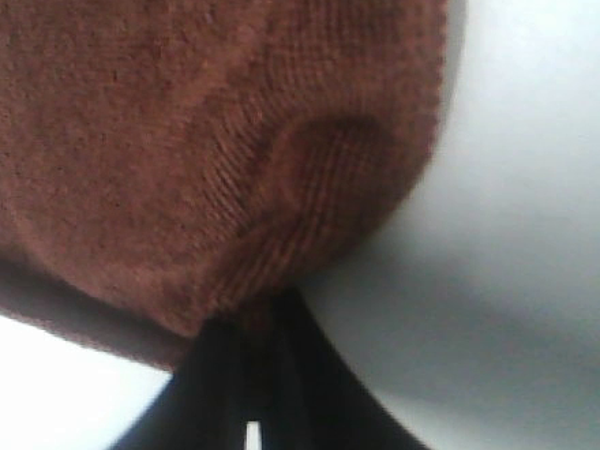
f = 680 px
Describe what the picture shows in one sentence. A close-up view shows dark gripper fingers at the bottom edge meeting a folded reddish-brown fabric on a pale surface.
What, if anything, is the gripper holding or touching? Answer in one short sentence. The gripper is touching a reddish-brown piece of fabric.
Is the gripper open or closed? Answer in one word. Closed
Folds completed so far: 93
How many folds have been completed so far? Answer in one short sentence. So far, 93 folds have been completed.
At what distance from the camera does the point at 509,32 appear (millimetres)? Depth: 76 millimeters.
